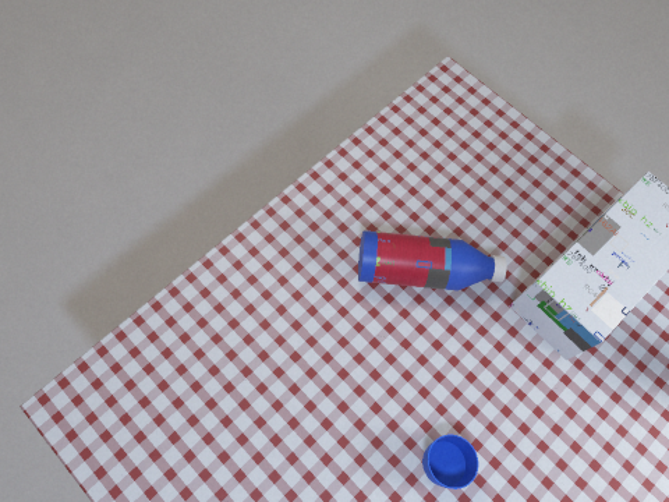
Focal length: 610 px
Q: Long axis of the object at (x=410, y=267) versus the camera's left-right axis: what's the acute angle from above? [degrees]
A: Around 4°.
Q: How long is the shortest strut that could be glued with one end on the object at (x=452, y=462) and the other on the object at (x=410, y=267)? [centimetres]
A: Around 16 cm.
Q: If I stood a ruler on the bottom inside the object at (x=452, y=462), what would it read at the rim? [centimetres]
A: Around 3 cm.
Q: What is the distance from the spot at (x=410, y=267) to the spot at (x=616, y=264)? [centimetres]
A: Around 22 cm.
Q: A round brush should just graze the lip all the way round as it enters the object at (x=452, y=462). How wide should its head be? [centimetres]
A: Around 5 cm.
